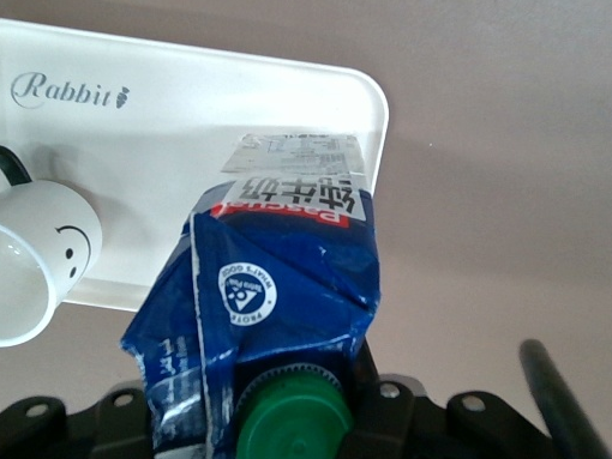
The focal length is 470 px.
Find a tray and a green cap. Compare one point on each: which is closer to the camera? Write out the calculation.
Tray: pixel (133, 122), depth ~ 34.2 cm
Green cap: pixel (297, 420), depth ~ 10.1 cm
Depths: 10.1 < 34.2
Closer to the camera: green cap
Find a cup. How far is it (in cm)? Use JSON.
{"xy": [4, 260], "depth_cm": 33.7}
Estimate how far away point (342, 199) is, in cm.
15.1
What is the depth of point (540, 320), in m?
0.398
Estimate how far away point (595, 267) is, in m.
0.381
